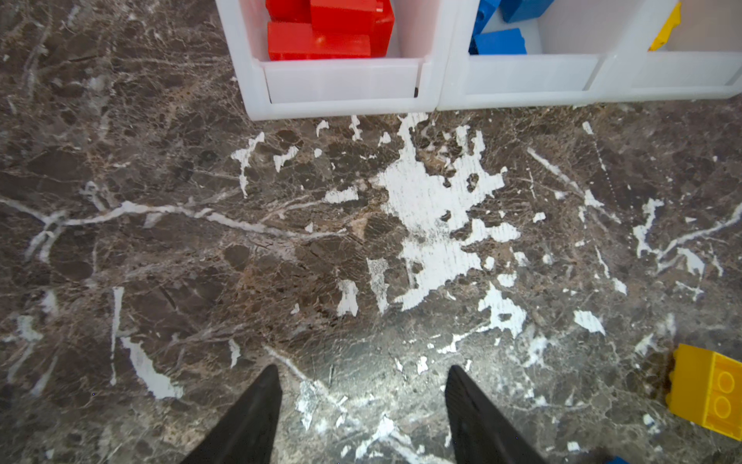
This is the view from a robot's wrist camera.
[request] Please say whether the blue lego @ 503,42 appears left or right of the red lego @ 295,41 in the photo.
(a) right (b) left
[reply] (a)
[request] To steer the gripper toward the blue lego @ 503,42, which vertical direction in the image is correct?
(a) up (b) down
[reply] (a)
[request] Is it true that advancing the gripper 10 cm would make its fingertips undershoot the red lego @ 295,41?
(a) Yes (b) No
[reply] (a)
